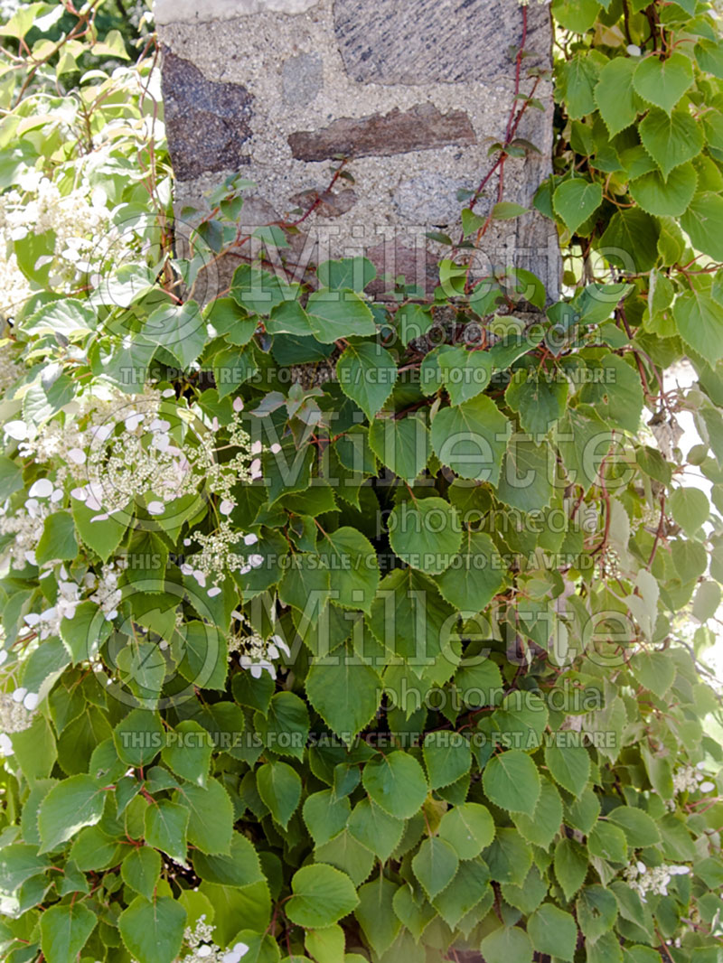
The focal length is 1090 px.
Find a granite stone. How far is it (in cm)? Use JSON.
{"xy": [385, 134], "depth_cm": 108.3}
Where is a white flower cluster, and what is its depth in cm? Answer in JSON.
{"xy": [220, 556], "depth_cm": 99.7}
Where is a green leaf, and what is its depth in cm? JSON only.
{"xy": [410, 618], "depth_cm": 103.7}
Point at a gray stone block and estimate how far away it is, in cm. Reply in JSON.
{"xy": [203, 119], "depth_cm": 108.5}
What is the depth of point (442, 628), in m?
1.049
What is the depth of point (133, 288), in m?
0.996
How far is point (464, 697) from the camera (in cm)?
109.3
